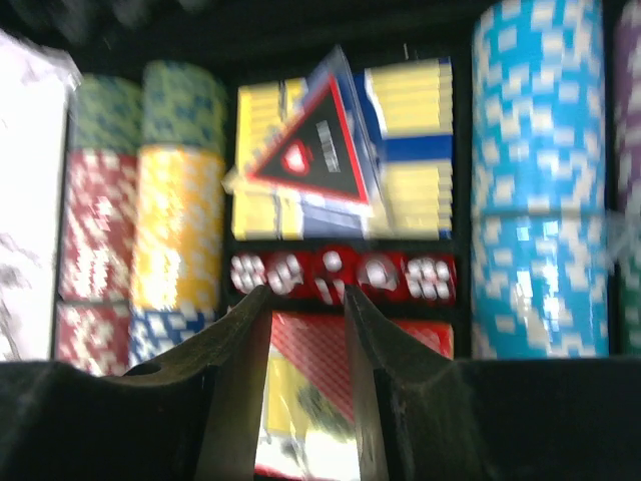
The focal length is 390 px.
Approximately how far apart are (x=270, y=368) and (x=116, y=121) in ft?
0.438

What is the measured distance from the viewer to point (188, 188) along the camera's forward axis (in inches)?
6.51

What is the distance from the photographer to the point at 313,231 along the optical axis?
16.0 centimetres

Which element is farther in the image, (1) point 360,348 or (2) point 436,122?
(2) point 436,122

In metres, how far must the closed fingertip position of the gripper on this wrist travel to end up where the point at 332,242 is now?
0.024

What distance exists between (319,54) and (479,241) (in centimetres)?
9.6

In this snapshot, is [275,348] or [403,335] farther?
[275,348]

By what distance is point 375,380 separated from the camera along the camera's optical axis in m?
0.065

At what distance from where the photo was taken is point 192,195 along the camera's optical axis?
0.166 meters

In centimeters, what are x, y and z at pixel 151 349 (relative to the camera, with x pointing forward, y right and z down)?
(15.9, -7.0, 4.3)

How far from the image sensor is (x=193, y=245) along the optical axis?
165 millimetres

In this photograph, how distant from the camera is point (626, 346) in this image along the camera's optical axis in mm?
117

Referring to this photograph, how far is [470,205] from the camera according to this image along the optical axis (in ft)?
0.465

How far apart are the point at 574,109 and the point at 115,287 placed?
19.1 centimetres

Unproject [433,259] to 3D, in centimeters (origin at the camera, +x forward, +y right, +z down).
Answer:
(14.4, 4.0, 0.6)

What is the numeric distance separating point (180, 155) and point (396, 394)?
149 mm

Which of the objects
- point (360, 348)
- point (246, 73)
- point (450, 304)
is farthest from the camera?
point (246, 73)

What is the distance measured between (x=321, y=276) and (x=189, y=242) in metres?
0.057

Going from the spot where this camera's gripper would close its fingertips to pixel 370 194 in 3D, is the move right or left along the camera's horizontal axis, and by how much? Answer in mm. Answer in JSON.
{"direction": "right", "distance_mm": 23}

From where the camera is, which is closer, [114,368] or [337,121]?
[337,121]

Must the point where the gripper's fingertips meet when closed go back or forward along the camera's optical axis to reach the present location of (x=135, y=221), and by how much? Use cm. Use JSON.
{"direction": "forward", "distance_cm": 3.5}

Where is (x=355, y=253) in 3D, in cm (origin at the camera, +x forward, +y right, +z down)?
(15.5, 1.3, 0.4)

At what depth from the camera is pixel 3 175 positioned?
27.2cm

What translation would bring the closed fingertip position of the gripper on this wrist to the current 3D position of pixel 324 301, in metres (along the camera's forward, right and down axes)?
(0.010, 0.006, 0.004)

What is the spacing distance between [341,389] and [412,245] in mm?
62

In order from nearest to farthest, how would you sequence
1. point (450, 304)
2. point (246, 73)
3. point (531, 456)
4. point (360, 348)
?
point (531, 456) → point (360, 348) → point (450, 304) → point (246, 73)

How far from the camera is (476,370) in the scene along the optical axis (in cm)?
3.4
